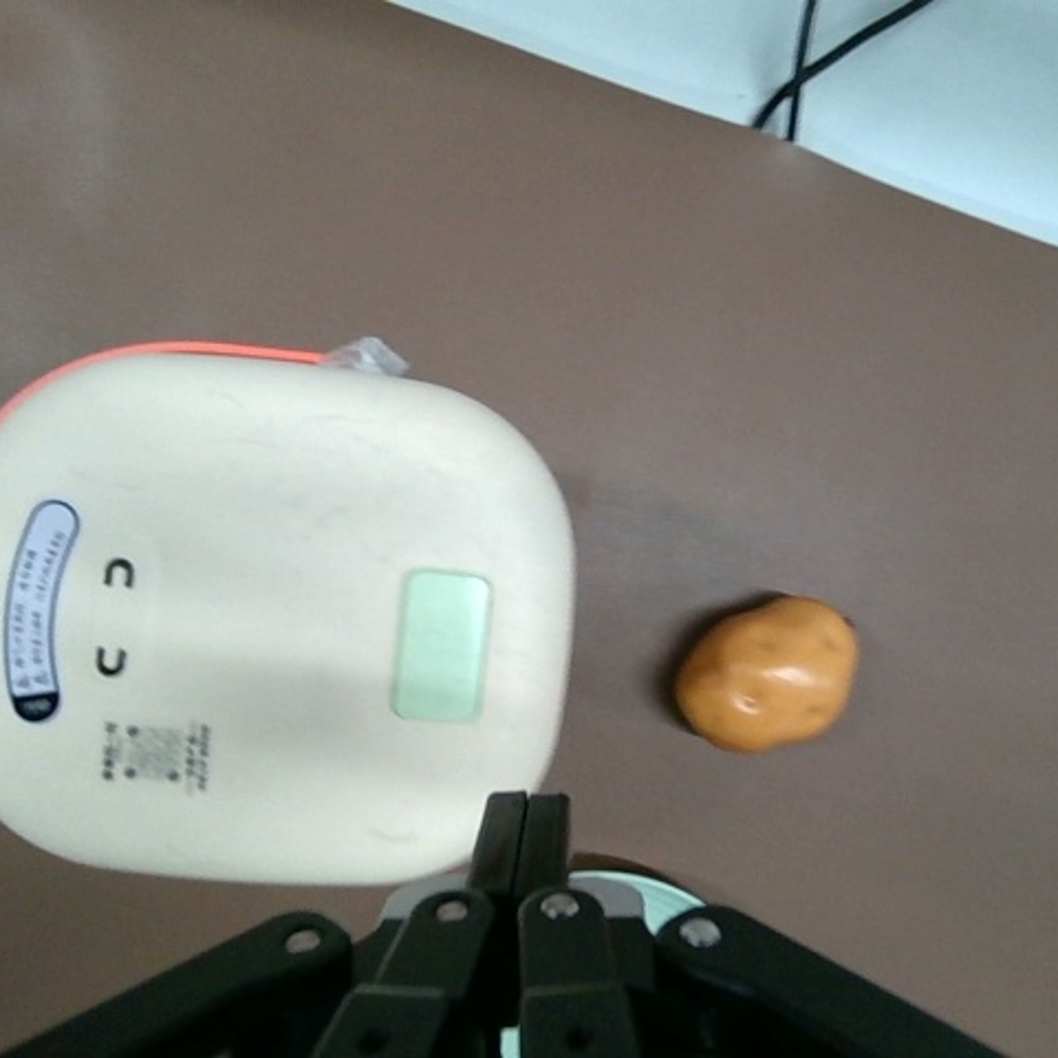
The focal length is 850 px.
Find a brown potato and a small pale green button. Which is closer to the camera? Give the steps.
Brown potato: pixel (768, 677), depth ~ 39.5 cm
Small pale green button: pixel (439, 666), depth ~ 25.2 cm
Compare the depths: 25.2 < 39.5
Answer: small pale green button
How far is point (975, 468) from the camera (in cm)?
46.3
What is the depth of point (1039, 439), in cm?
46.6
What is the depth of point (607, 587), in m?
0.444
